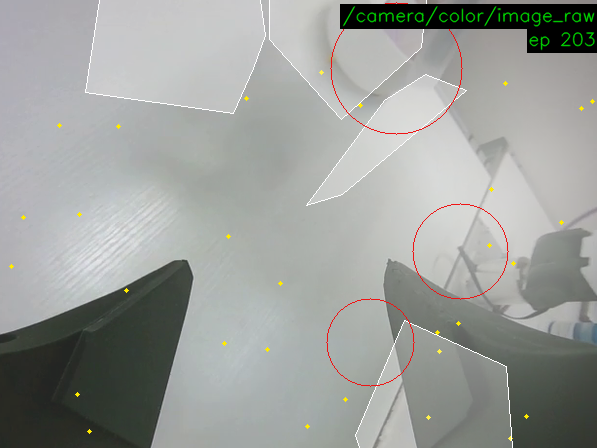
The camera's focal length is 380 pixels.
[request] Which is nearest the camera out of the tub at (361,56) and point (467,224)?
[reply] The tub at (361,56).
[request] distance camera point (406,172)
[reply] Around 54.9 cm.
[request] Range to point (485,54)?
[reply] Around 64.8 cm.
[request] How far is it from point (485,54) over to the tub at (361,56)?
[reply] Around 32.5 cm.
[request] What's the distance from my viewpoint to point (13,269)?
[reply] Around 26.9 cm.
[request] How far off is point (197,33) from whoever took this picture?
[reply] Around 39.4 cm.
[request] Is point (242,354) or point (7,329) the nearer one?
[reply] Point (7,329).
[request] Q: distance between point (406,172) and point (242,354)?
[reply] Around 34.6 cm.
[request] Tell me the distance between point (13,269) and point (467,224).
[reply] Around 58.7 cm.
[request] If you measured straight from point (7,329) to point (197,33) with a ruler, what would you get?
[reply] Around 31.6 cm.
